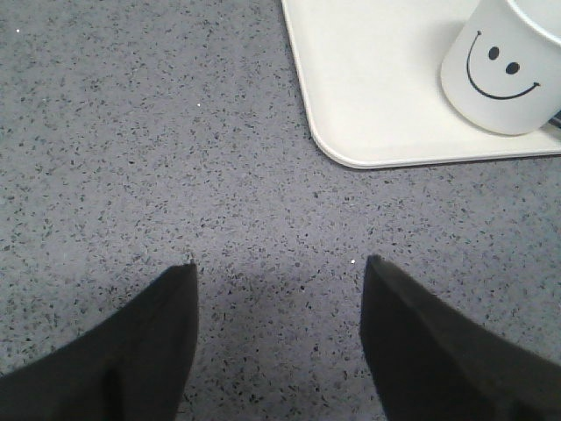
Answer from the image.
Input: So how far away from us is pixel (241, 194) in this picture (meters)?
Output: Roughly 0.262 m.
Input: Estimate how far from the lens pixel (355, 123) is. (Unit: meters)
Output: 0.299 m.
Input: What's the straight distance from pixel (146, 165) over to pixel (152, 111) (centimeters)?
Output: Close to 4.0 cm.
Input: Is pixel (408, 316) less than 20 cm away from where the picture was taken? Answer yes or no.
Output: Yes
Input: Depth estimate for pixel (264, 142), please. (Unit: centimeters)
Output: The camera is 28.1 cm from pixel (264, 142).
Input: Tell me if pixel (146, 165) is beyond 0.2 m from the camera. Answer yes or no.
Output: Yes
